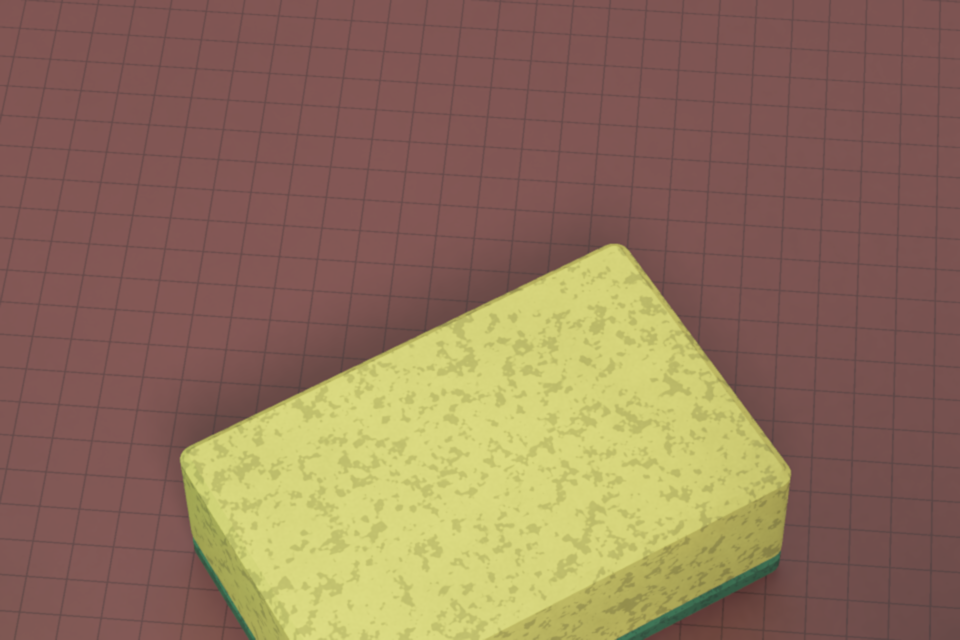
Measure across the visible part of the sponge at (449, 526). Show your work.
Real span: about 11.8 cm
Endpoints: (242, 627), (731, 390)
Apparent span = sqrt((731 - 242)^2 + (627 - 390)^2) = 543 px
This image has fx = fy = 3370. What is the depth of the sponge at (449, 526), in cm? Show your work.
Depth = focal length * real span / apparent span = 3370 * 11.8 / 543 = 73.2 cm
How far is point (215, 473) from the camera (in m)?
0.715
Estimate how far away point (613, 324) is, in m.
0.735
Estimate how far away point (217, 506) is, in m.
0.711
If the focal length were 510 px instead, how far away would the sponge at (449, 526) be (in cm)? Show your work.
Depth = focal length * real span / apparent span = 510 * 11.8 / 543 = 11.1 cm
